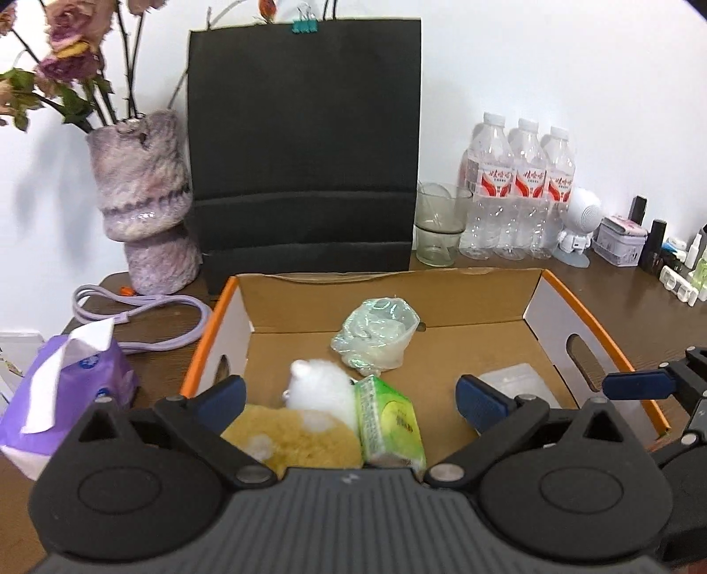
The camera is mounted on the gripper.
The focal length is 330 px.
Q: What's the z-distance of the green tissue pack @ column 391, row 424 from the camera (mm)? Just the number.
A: 199
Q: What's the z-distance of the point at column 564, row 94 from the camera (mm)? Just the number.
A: 379
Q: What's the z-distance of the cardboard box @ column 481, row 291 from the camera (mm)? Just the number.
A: 322
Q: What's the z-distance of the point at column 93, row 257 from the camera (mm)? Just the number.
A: 454
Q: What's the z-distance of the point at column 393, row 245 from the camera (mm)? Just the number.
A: 382
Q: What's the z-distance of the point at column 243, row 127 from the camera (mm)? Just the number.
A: 297
